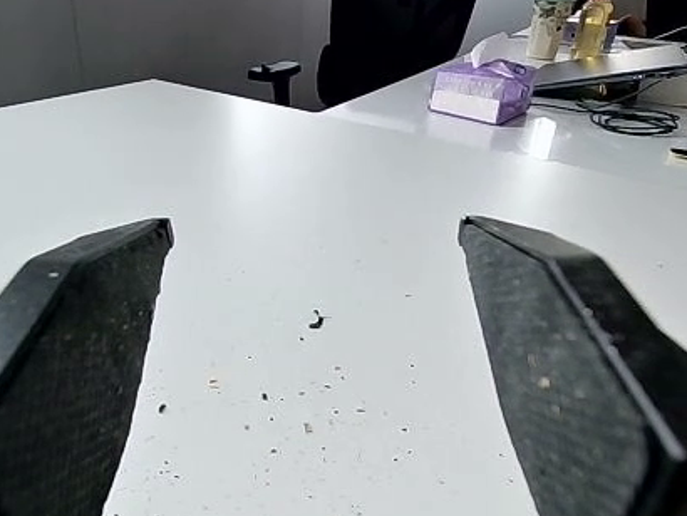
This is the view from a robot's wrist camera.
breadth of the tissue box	7.1 centimetres
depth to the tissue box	62.5 centimetres
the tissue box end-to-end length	12.8 centimetres
